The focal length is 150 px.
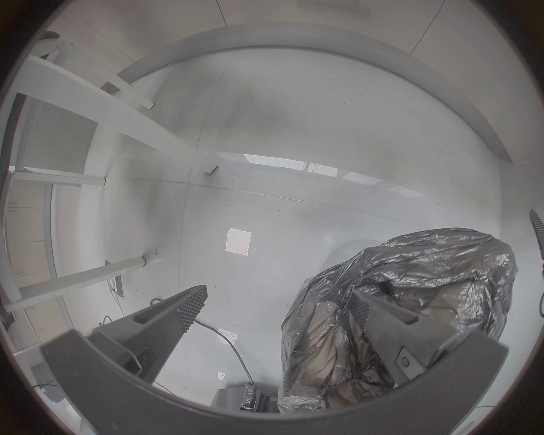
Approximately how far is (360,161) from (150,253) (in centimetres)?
55.9

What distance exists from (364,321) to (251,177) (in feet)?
0.920

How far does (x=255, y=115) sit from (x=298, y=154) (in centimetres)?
13.6

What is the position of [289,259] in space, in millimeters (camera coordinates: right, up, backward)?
(33, -83, -282)

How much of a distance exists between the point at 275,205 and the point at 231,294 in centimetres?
21.7

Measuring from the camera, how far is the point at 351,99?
0.261 m

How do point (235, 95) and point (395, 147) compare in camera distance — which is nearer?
point (395, 147)

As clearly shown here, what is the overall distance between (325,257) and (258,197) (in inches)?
7.09

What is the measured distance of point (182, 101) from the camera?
306mm

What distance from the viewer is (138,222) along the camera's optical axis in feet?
1.062

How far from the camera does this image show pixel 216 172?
296mm

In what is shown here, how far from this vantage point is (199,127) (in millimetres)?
300

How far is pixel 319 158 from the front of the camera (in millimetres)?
273

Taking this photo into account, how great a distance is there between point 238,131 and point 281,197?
17.6 cm

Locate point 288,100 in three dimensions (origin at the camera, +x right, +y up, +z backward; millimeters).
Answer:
(36, 266, -277)

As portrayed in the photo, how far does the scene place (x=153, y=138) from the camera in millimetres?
136

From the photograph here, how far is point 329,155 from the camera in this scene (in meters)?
0.271

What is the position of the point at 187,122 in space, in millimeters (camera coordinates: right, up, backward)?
(-219, 246, -304)

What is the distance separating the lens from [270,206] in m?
0.285

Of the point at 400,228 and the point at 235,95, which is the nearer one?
the point at 400,228
